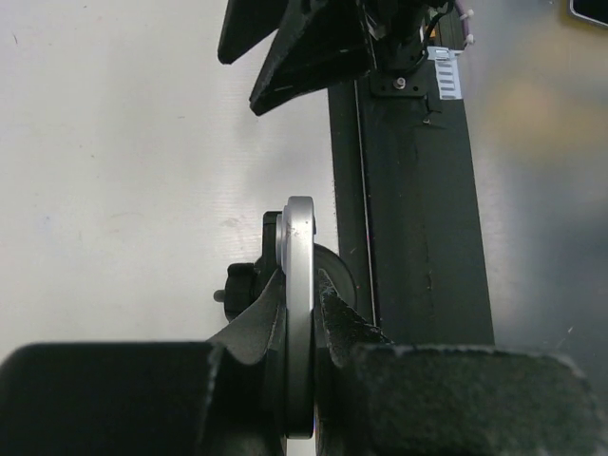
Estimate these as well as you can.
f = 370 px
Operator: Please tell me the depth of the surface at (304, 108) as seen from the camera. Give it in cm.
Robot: 43.1
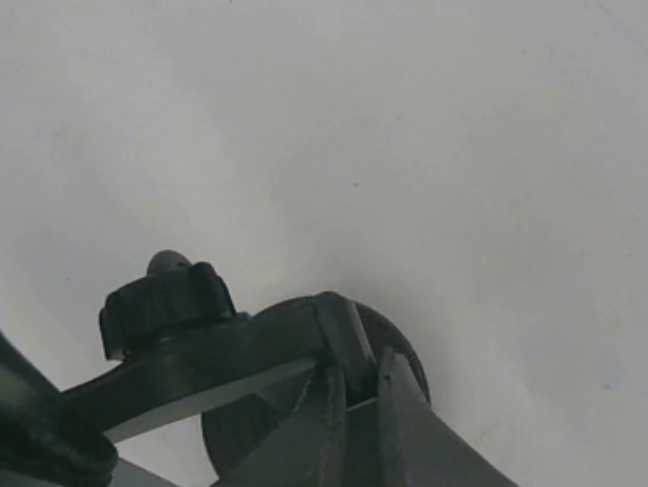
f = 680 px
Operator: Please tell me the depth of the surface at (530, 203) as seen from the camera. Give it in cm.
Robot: 36.4
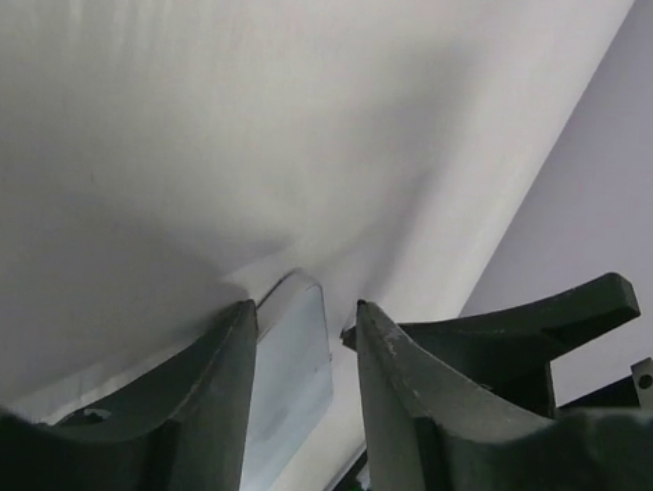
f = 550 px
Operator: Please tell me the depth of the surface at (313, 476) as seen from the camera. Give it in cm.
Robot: 41.4
